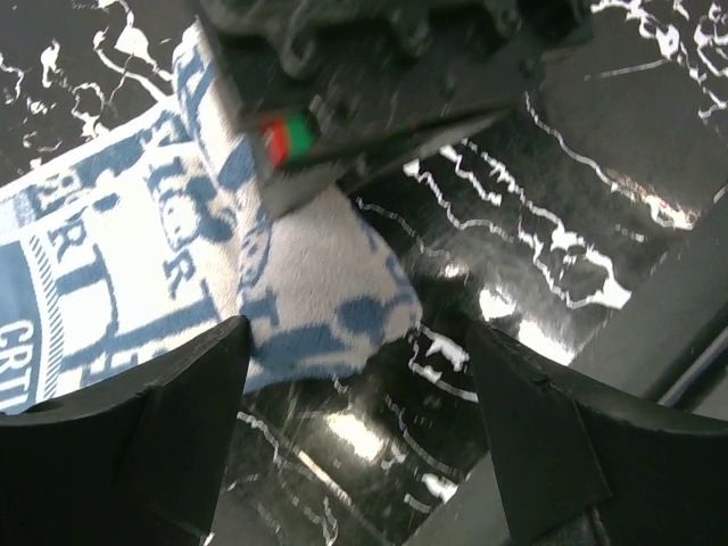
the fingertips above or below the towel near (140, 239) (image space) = below
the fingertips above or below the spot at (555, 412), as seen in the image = above
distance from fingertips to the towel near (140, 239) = 4.9 inches
